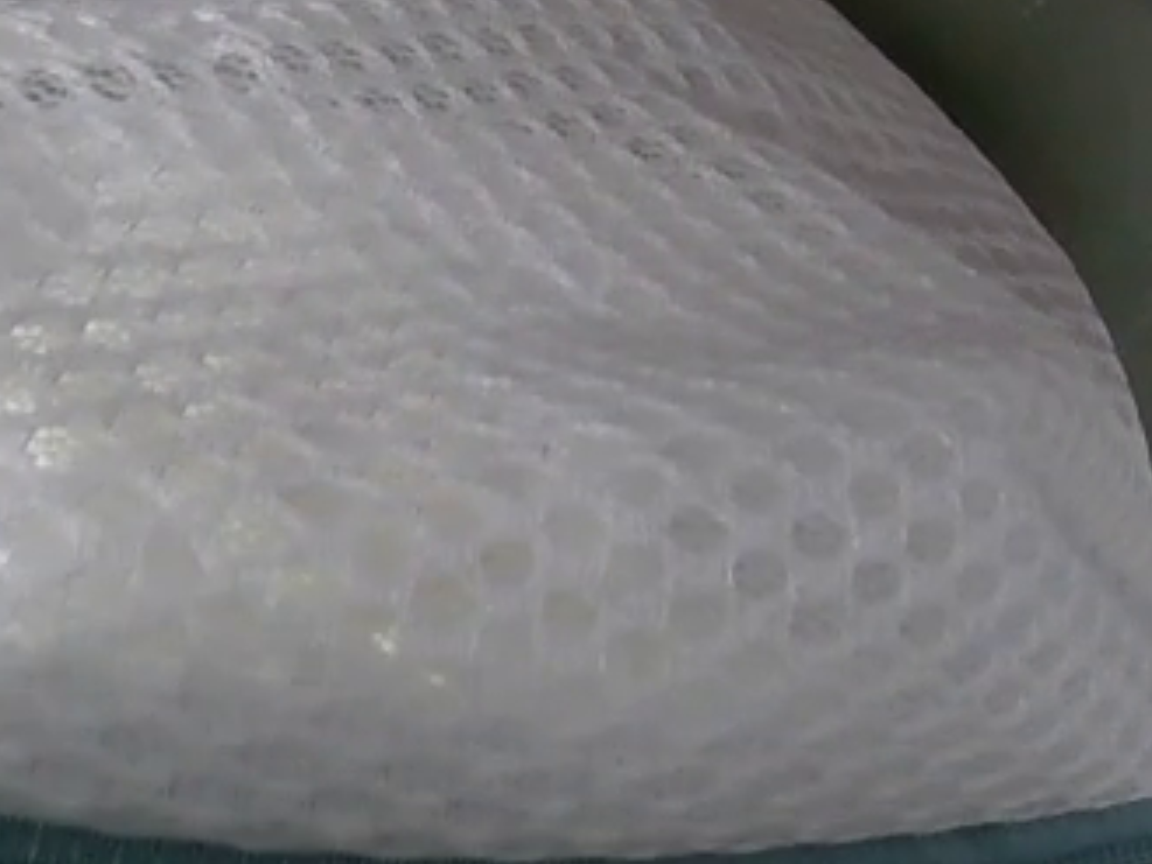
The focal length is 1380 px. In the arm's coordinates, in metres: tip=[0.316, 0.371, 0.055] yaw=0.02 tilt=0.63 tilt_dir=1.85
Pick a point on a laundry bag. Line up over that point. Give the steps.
Laundry bag: pixel (264, 372)
Where the gripper would land: (647, 611)
Gap right in the picture ≈ -0.006 m
Gap up in the picture ≈ 0.047 m
Picture right, in the arm's axes = (cos(yaw), sin(yaw)) = (cos(0.02), sin(0.02)) = (1.000, 0.020)
Picture up, in the arm's axes = (-sin(yaw), cos(yaw)) = (-0.020, 1.000)
Move = gap right × picture right + gap up × picture up = -0.006 × (1.000, 0.020) + 0.047 × (-0.020, 1.000) = (-0.007, 0.047) m
Target = tip + move = (0.316, 0.371) + (-0.007, 0.047) = (0.309, 0.418) m
Length of the move = √((-0.007)² + 0.047²) = 0.048 m
Lined up before moving (within 0.02 m)? 0.048 ≥ 0.02, so no
